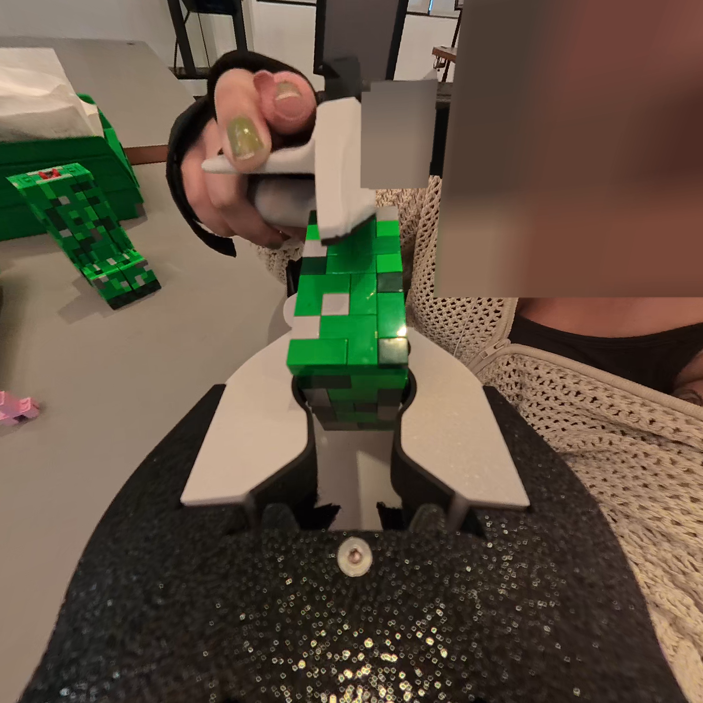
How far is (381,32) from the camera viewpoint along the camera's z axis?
2.577 feet

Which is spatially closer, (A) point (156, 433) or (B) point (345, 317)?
(B) point (345, 317)

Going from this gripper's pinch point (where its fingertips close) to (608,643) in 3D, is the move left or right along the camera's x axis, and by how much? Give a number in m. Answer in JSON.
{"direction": "right", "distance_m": 0.038}

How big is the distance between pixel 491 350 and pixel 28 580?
17.13 inches

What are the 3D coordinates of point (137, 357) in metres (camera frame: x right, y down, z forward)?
(-0.258, 0.007, 0.356)

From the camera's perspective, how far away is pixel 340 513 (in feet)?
0.90

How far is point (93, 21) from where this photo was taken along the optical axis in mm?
2512

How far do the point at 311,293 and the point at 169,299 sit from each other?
0.42 m

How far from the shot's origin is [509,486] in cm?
6.5

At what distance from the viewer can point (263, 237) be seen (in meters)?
0.17

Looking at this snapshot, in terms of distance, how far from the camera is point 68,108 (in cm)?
38.3

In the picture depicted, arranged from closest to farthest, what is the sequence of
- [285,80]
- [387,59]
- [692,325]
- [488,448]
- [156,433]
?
[488,448] → [285,80] → [692,325] → [156,433] → [387,59]

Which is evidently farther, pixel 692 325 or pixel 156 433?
pixel 156 433

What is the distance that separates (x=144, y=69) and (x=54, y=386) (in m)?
1.31

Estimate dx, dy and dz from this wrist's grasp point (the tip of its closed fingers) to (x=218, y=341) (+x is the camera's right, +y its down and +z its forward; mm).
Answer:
(-172, -4, 236)

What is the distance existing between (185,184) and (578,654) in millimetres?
217

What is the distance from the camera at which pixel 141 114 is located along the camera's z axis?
2.491 ft

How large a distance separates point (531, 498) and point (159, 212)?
69.0 centimetres

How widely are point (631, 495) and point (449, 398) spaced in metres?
0.21

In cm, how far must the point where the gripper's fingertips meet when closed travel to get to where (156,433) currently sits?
27.2

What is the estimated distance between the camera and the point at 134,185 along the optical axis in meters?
0.49

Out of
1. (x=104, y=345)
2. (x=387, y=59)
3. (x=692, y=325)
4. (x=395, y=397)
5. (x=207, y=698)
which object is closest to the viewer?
(x=207, y=698)

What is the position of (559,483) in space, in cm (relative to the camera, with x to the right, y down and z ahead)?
(4.6, 2.9, 6.5)

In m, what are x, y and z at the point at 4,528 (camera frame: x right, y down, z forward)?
(-0.286, 0.146, 0.243)

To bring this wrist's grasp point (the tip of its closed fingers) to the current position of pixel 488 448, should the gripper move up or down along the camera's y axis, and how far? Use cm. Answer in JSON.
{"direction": "down", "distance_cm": 3.3}

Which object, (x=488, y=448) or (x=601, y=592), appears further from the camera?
(x=488, y=448)

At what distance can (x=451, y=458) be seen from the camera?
70 mm
